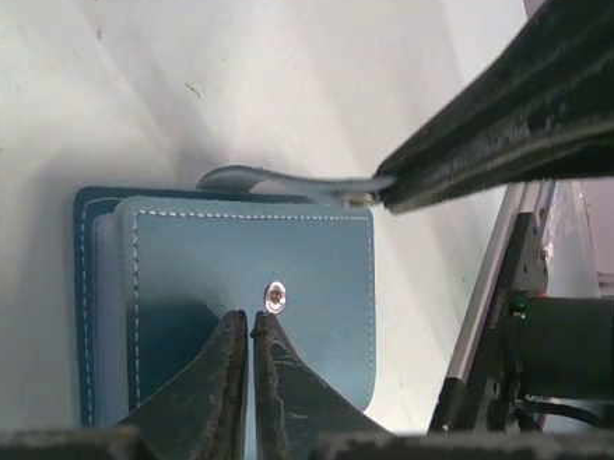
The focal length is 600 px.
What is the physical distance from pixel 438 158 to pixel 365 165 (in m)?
0.126

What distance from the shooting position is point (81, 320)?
0.133m

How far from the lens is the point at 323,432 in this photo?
7.7 centimetres

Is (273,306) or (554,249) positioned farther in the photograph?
(554,249)

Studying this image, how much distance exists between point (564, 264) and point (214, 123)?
467 mm

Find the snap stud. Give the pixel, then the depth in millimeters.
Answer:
(274, 295), 162 millimeters

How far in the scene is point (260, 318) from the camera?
0.135 metres

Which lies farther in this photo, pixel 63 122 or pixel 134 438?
pixel 63 122

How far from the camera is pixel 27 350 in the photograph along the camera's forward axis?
123mm

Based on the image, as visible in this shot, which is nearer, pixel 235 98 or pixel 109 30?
pixel 109 30

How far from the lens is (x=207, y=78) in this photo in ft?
0.575

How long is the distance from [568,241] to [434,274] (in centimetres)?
31.9

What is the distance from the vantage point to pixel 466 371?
34.2 cm

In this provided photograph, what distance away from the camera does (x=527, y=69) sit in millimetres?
113

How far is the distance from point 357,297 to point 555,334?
218mm

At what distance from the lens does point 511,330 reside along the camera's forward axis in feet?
1.221

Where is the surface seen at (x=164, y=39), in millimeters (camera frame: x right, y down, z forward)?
(-39, -51, 161)

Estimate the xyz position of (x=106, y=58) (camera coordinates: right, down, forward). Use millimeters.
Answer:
(-49, -42, 145)
